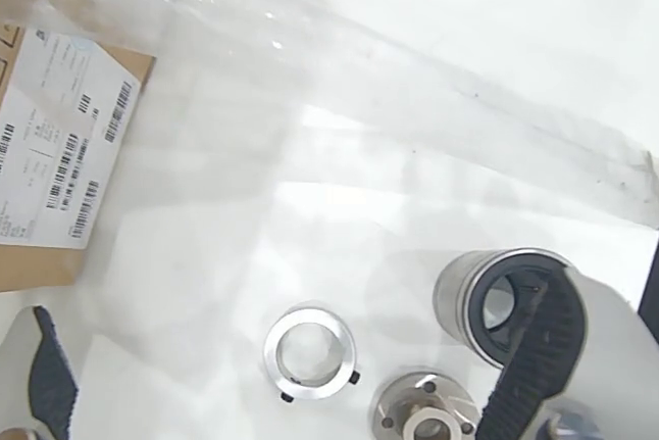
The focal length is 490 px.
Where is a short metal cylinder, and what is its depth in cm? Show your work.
Location: (483, 289)
Edges: (459, 340), (515, 249)
Size in the image = √((515 − 459)² + (340 − 249)²) = 107 px
True size ≈ 4.4 cm
Depth = focal length × true size ÷ size in the image = 490 × 4.4 ÷ 107 = 20.1 cm
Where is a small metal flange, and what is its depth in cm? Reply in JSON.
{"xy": [423, 420], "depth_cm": 25.7}
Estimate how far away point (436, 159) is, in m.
0.265
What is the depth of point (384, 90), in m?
0.266
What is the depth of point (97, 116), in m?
0.246
